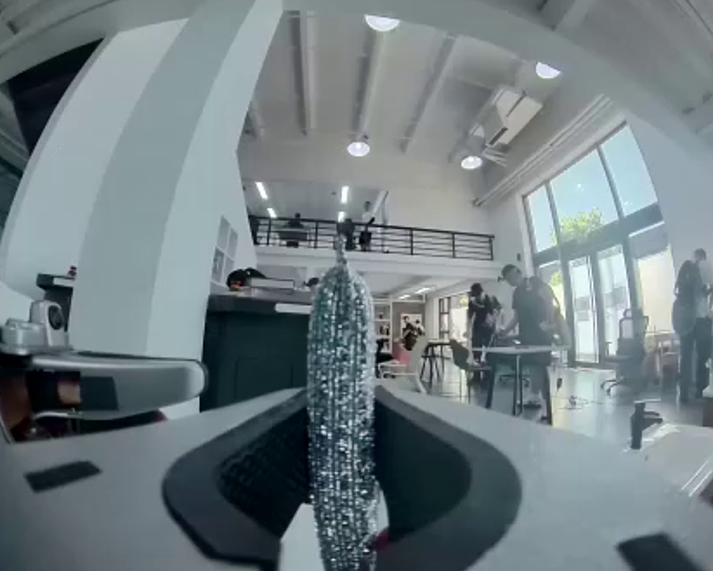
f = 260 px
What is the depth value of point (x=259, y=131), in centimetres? About 560.9 centimetres.
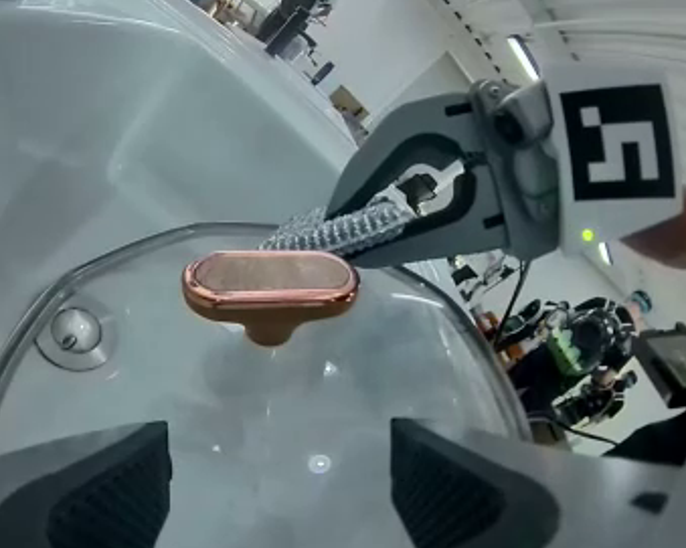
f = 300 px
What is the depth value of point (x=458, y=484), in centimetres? About 5.9 centimetres.
